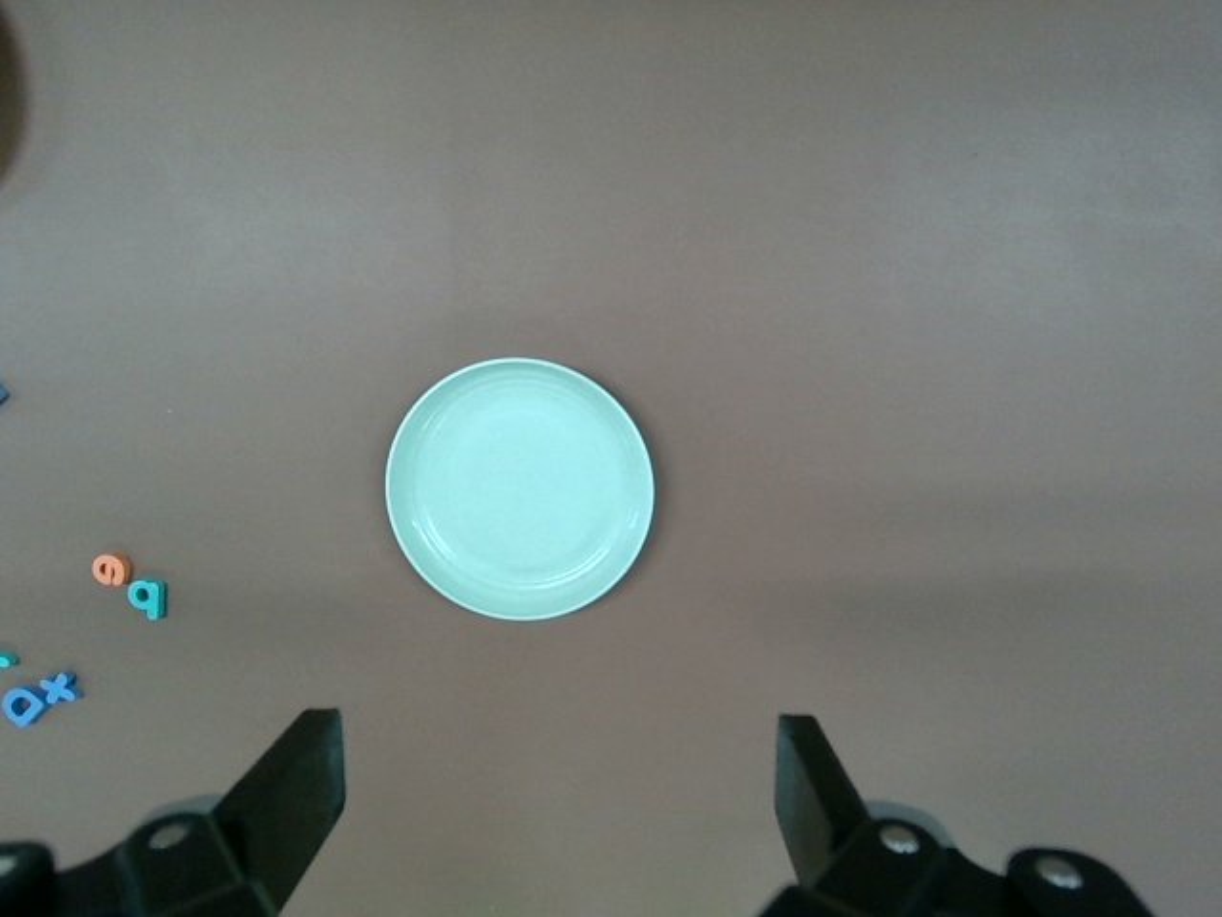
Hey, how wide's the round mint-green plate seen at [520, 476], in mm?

It measures about 197 mm.

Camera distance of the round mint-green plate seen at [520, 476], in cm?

Estimated at 56.1 cm.

